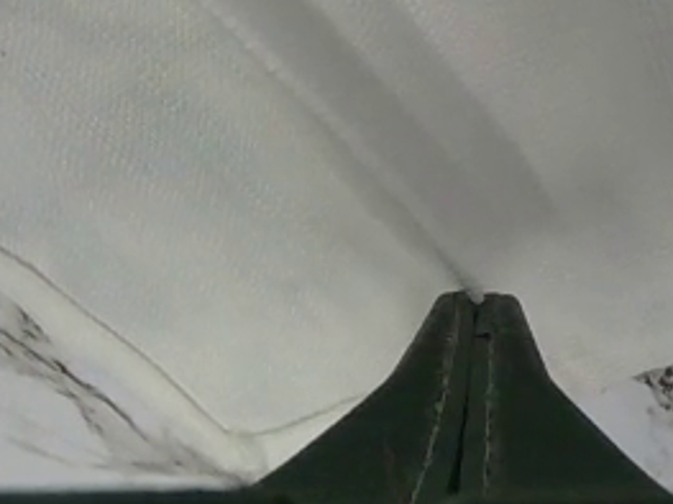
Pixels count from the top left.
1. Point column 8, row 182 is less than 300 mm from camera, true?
yes
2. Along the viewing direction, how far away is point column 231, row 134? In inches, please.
6.2 in
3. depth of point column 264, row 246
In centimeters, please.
17.3 cm
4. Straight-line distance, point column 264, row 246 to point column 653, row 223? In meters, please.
0.064 m
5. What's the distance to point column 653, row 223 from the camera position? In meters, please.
0.156 m
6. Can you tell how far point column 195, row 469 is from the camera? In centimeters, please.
22.1 cm
